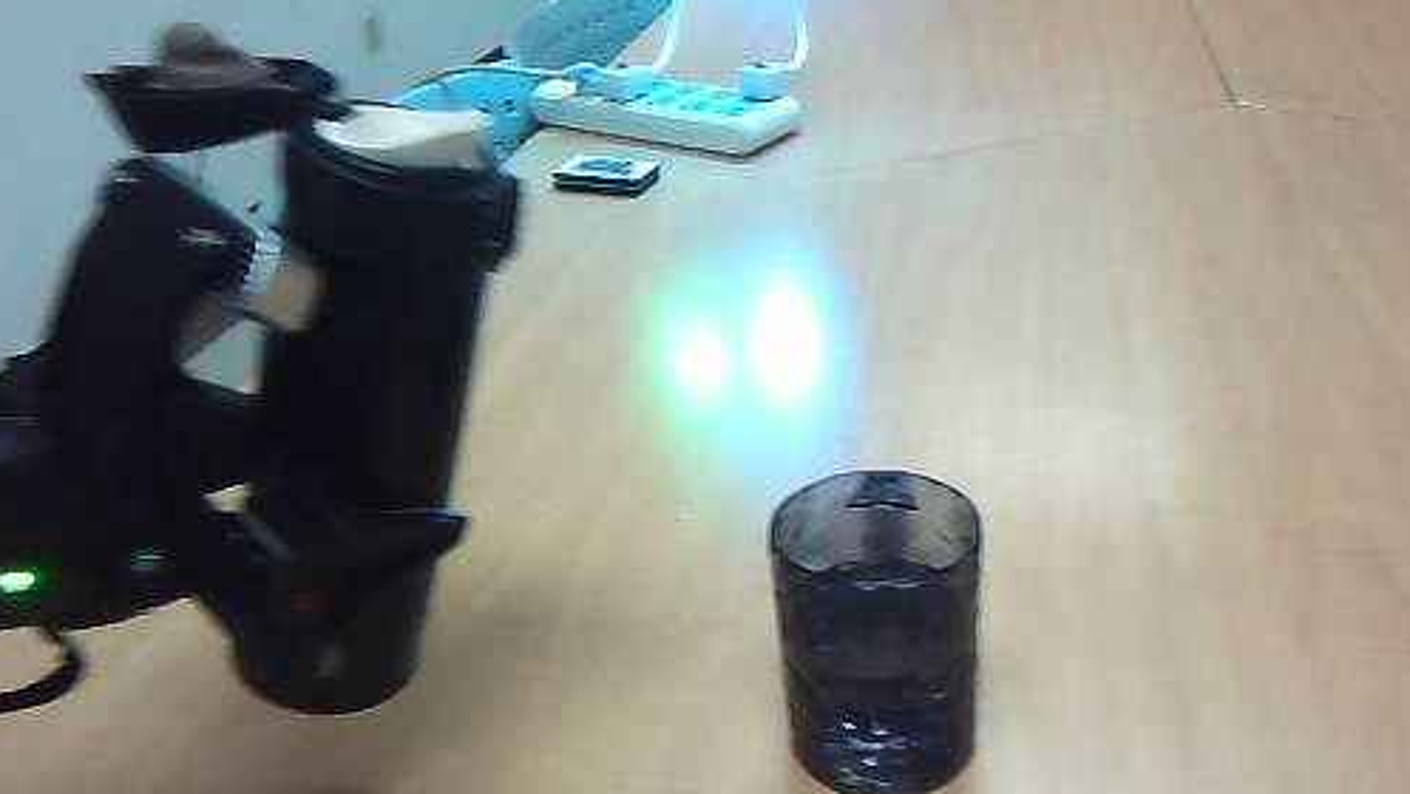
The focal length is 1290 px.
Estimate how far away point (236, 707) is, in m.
0.54
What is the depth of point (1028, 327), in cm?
84.1
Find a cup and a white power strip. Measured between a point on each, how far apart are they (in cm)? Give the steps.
Cup: pixel (875, 633), depth ~ 44.1 cm
White power strip: pixel (668, 109), depth ~ 124.5 cm
Offset in the image plane ~ 40.9 cm
Depth offset = 124.5 - 44.1 = 80.4 cm
Straight-line distance = sqrt(offset in the image plane**2 + depth offset**2) = sqrt(40.9**2 + 80.4**2) = 90.2 cm
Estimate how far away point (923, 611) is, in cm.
44.3
